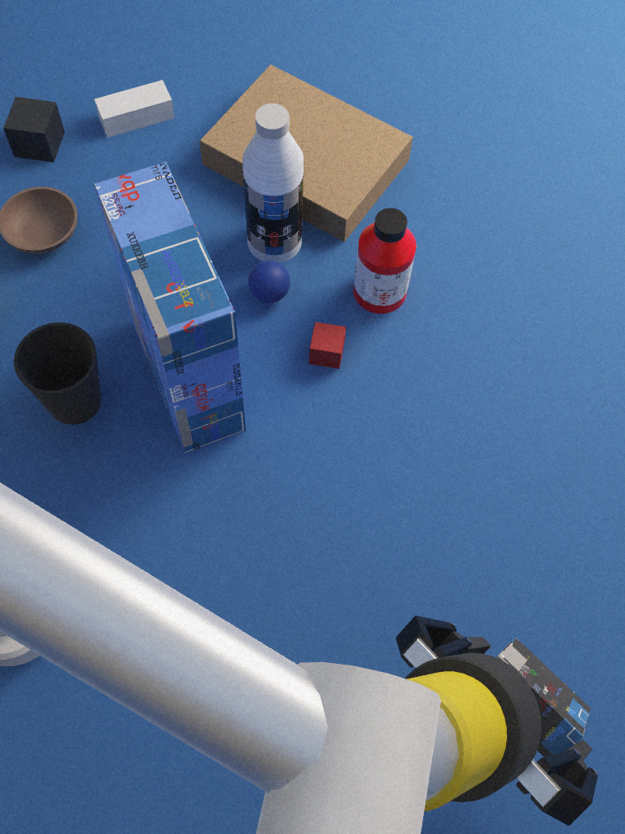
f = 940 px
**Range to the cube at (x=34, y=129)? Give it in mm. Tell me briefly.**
Close to 1001 millimetres.

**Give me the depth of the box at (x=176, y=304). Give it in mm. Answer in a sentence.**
I'd estimate 713 millimetres.

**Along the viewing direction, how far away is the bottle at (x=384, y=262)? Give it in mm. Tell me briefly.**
Around 890 millimetres.

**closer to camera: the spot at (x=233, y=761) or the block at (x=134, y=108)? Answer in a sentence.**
The spot at (x=233, y=761) sits closer.

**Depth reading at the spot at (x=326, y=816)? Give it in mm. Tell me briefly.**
Looks like 365 millimetres.

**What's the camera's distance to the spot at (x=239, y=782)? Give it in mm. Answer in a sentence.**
I'd estimate 767 millimetres.

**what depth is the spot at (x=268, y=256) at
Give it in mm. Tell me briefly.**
Somewhere near 979 millimetres.

